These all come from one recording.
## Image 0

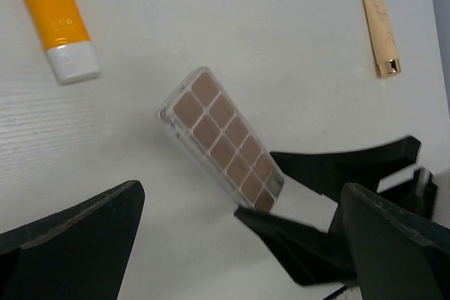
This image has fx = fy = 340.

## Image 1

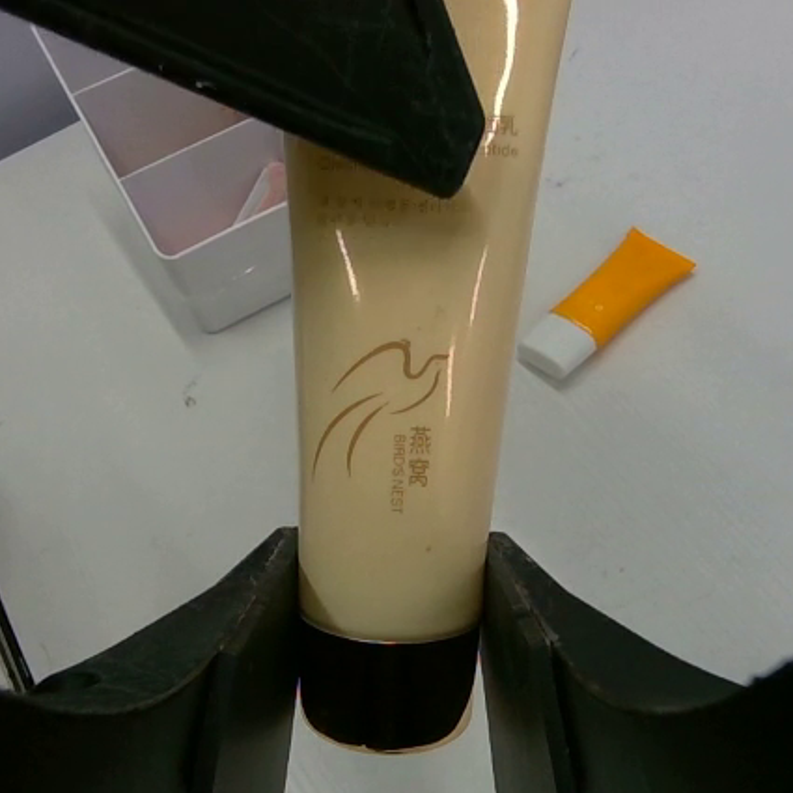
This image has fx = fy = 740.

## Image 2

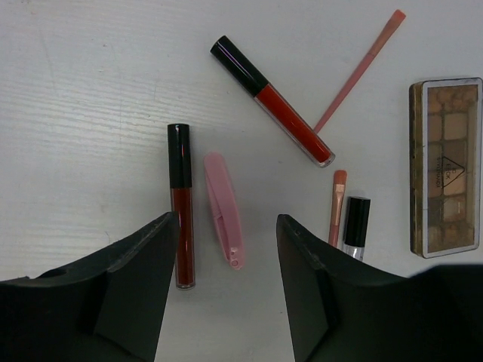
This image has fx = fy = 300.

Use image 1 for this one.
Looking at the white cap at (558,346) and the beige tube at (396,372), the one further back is the white cap.
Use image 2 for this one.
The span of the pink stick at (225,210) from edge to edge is 0.016 meters.
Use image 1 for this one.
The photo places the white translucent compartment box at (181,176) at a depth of 0.404 meters.
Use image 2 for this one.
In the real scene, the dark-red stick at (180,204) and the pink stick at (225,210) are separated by 0.029 meters, point to point.
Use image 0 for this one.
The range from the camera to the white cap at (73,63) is 0.271 meters.
